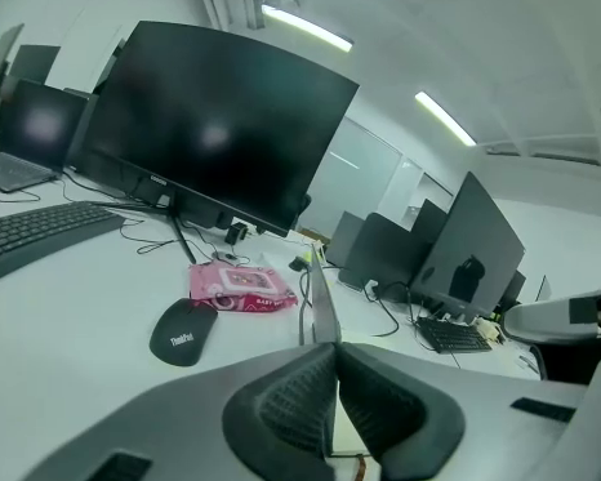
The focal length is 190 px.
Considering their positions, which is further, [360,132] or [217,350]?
[360,132]

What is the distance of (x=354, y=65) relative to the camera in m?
2.579

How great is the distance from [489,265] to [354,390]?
0.794 meters

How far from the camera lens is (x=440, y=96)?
2.489 m

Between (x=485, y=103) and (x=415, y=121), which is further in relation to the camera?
(x=415, y=121)

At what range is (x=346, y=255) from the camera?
75.2 cm

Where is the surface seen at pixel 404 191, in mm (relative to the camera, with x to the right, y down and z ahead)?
(1897, -935, 3253)

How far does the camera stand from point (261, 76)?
0.340 metres

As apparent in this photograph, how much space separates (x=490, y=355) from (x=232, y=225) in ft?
3.335

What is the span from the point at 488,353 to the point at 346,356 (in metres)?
0.841

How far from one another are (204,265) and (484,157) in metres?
5.451

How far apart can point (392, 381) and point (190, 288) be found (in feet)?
1.017

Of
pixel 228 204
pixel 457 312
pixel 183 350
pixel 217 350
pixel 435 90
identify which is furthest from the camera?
pixel 435 90

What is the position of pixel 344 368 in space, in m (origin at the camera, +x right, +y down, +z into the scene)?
(0.022, 0.069, 0.092)

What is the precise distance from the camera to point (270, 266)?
455mm

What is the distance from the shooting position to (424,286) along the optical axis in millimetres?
484

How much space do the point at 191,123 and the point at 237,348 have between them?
427mm

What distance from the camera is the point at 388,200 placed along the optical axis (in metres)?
3.266

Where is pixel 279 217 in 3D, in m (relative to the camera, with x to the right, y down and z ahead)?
(-0.045, -0.049, 0.414)

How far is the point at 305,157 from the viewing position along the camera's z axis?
383 millimetres

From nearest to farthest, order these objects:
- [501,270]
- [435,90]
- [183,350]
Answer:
[183,350], [501,270], [435,90]

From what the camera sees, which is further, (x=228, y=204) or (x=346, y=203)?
(x=346, y=203)

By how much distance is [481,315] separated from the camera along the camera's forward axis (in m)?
0.601
